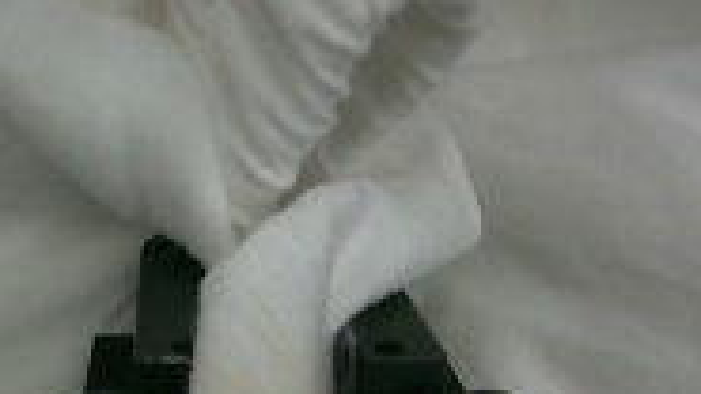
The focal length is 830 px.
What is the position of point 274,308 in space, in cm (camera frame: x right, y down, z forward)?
(-0.8, 1.1, 8.2)

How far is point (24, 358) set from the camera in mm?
93

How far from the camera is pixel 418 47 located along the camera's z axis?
10.1 cm

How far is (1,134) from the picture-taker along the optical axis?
0.088 m

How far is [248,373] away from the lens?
0.254 feet

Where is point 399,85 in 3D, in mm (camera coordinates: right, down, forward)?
(5, -13, 103)

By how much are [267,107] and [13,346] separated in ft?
0.136

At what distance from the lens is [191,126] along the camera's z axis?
3.52 inches

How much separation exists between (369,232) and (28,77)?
0.041 meters

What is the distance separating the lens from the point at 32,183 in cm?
9.0

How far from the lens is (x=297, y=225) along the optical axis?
88 mm

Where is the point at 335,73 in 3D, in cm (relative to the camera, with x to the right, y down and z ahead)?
(-0.2, -1.3, 9.1)

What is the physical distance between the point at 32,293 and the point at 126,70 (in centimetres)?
2.9

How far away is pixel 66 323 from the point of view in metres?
0.093

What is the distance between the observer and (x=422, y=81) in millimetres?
105
